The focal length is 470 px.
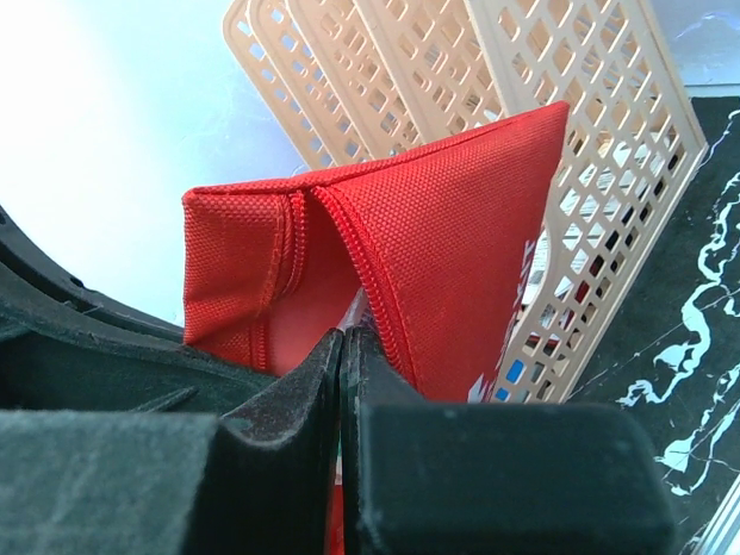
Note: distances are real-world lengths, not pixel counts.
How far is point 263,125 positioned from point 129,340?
0.451 metres

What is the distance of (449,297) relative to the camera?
0.139 m

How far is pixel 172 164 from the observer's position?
20.01 inches

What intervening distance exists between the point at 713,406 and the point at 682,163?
0.171 meters

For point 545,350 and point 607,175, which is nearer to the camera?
point 607,175

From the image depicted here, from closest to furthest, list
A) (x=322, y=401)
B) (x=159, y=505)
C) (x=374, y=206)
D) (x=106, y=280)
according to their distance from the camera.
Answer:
(x=159, y=505) < (x=322, y=401) < (x=374, y=206) < (x=106, y=280)

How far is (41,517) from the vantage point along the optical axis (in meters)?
0.029

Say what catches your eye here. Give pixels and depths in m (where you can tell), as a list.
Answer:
- thin clear packet [356, 309]
- pouch [453, 231]: 0.134 m

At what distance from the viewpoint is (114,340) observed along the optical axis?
134 millimetres

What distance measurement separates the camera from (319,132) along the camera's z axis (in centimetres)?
44.0

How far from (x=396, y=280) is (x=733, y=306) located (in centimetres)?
27.6

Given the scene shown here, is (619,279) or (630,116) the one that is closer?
(630,116)

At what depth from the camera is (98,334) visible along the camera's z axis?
5.19 inches

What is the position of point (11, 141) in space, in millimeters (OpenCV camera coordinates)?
(-335, -127, 434)

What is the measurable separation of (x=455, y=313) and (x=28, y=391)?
12.6 cm

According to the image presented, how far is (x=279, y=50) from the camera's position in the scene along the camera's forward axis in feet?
1.312

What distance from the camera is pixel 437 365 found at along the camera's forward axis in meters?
0.142

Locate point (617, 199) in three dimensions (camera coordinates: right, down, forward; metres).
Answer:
(0.161, -0.051, 0.303)
